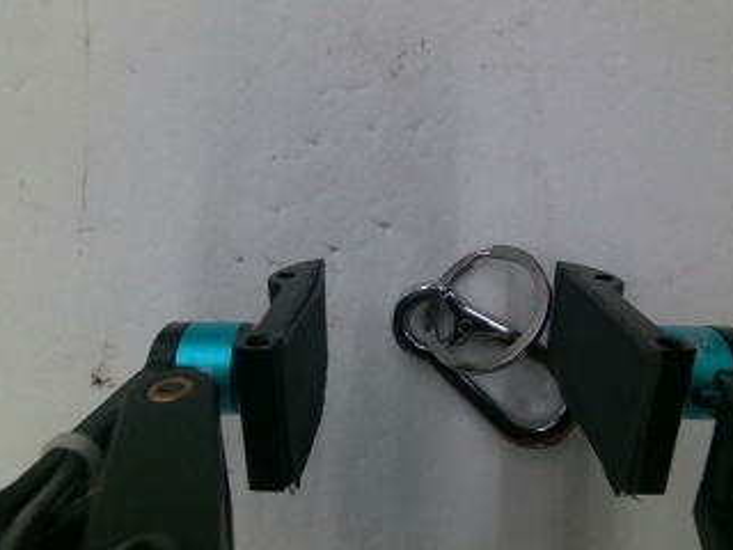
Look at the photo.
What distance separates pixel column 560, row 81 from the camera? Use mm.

Pixel column 560, row 81 has a depth from the camera of 117 mm.

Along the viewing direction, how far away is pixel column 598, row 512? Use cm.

The distance from the camera to pixel column 598, row 512 is 11.1 cm.

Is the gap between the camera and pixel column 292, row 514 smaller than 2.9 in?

no

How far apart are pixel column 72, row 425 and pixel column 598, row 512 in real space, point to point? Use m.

Pixel column 72, row 425 and pixel column 598, row 512 are 0.138 m apart.

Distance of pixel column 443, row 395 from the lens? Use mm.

Relative to the camera, pixel column 443, row 395 sits at a depth of 119 mm.

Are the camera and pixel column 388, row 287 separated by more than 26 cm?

no

